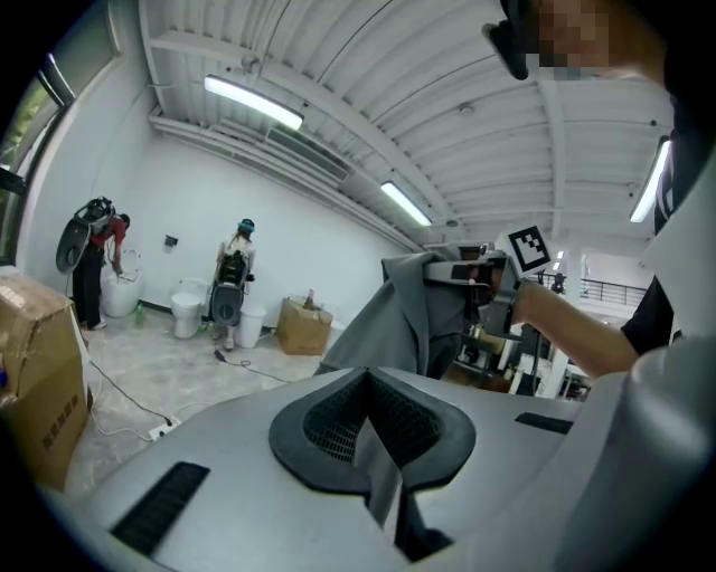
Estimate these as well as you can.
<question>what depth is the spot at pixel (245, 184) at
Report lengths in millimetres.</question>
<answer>2065 millimetres</answer>
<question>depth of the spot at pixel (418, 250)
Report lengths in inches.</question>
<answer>165.9 inches</answer>
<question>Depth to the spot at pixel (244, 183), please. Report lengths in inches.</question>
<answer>80.8 inches</answer>
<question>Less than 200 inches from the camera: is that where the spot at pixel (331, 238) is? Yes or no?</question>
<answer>yes</answer>
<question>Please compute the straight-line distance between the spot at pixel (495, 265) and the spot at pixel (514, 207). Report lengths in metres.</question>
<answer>2.933 metres</answer>
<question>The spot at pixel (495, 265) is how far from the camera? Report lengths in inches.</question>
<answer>7.5 inches</answer>
